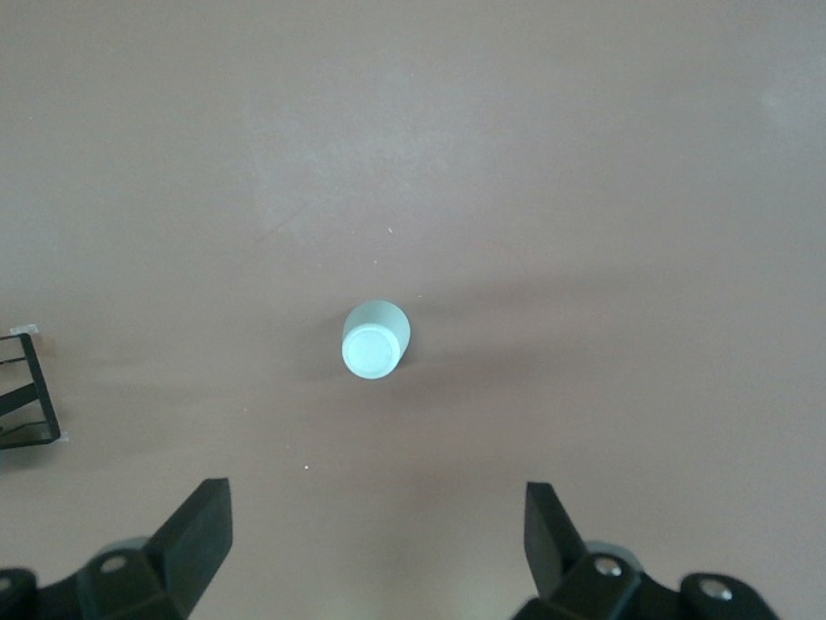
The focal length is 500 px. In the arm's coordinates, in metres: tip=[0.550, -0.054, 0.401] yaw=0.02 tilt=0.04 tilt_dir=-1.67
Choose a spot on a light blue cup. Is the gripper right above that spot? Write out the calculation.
Light blue cup: at (377, 326)
Going straight down, the gripper lands at: (404, 307)
Gap right in the picture ≈ -0.025 m
Gap up in the picture ≈ -0.005 m
Picture right, in the arm's axes = (cos(yaw), sin(yaw)) = (cos(0.02), sin(0.02)) = (1.000, 0.020)
Picture up, in the arm's axes = (-sin(yaw), cos(yaw)) = (-0.020, 1.000)
Move = gap right × picture right + gap up × picture up = -0.025 × (1.000, 0.020) + (-0.005) × (-0.020, 1.000) = (-0.025, -0.005) m
Target = tip + move = (0.550, -0.054) + (-0.025, -0.005) = (0.525, -0.059) m
Length of the move = √((-0.025)² + (-0.005)²) = 0.025 m
Lined up (within 0.02 m)? 0.025 ≥ 0.02, so no
